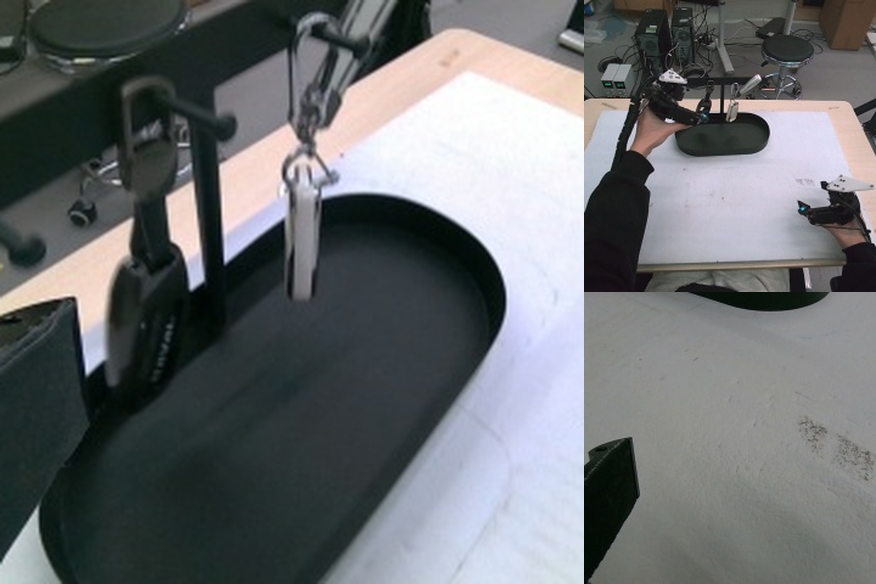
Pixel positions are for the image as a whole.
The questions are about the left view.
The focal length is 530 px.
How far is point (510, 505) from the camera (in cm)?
26.5
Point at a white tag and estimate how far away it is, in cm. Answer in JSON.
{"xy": [300, 239], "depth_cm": 25.4}
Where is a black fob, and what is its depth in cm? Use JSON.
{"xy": [144, 322], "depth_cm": 22.3}
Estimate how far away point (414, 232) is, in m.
0.37
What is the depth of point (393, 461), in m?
0.28
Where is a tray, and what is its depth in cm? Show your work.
Pixel: (354, 402)
Edges: (196, 352), (381, 500)
Size in pixels = sqrt((381 - 196)^2 + (500 - 352)^2) = 237 px
Actual size ≈ 13.3 cm
Depth = focal length * actual size / size in pixels = 530 * 13.3 / 237 = 29.7 cm
